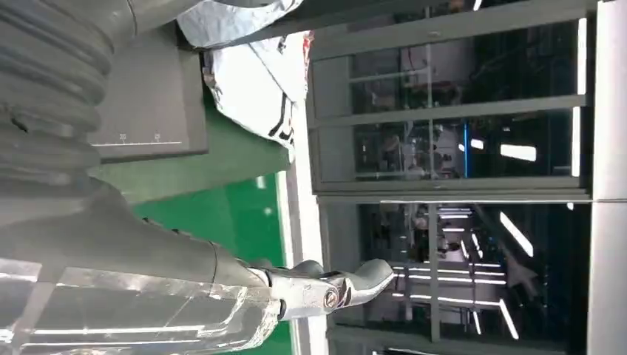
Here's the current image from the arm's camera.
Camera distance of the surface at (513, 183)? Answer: Roughly 206.2 cm from the viewpoint.
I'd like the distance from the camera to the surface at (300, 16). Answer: It's 34.2 cm away.
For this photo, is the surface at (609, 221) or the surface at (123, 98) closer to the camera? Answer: The surface at (123, 98), I think.
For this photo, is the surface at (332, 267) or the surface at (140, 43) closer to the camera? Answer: The surface at (140, 43), by the look of it.
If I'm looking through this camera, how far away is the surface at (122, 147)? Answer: Approximately 32.7 cm.
